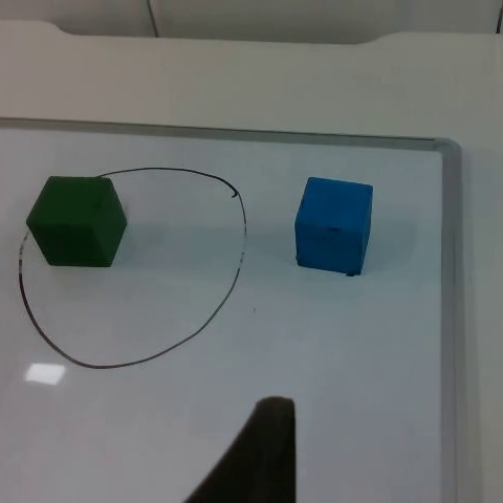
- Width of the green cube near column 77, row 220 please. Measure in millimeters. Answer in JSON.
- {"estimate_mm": 76}
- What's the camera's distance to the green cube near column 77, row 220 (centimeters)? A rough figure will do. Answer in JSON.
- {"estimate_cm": 46}
